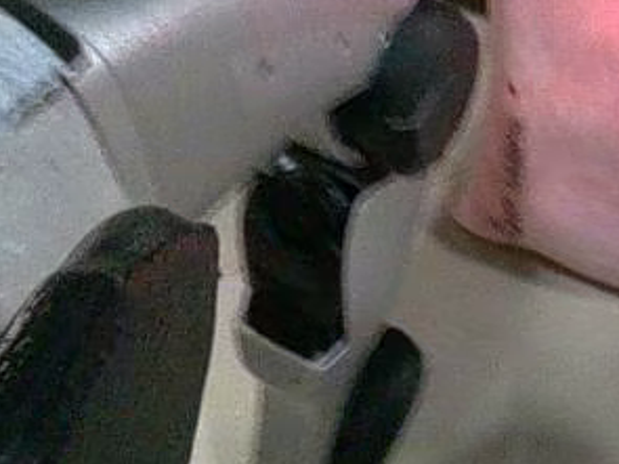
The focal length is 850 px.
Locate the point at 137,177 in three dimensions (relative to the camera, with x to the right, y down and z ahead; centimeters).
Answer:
(-4.8, -1.6, 25.2)

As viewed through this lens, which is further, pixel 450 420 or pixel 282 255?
pixel 450 420

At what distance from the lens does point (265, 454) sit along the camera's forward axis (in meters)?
0.54

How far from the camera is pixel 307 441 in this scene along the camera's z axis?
0.51m

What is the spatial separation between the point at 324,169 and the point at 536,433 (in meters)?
0.27

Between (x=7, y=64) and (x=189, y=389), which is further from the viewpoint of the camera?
(x=7, y=64)

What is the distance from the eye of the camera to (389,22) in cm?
35.0

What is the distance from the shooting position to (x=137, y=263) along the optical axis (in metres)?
0.08

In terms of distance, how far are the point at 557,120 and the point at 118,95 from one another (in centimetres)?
28.5

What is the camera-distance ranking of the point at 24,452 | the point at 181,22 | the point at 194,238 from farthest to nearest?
1. the point at 181,22
2. the point at 194,238
3. the point at 24,452

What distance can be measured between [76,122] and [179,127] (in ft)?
0.14

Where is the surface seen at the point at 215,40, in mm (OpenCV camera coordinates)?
(-29, -59, 267)

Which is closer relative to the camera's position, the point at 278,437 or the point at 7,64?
the point at 7,64

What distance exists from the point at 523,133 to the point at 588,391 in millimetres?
192

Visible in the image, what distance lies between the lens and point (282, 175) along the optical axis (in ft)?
1.35

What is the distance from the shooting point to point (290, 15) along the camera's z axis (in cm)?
29.5

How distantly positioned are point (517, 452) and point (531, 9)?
0.29 m

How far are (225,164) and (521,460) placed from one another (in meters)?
0.36

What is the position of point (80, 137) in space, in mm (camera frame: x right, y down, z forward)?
(-58, -25, 229)

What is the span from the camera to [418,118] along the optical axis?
0.37 metres

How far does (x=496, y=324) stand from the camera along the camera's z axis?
1.960 ft

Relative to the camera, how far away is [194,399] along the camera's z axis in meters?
0.10

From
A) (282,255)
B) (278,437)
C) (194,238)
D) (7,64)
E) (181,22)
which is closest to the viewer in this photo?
(194,238)
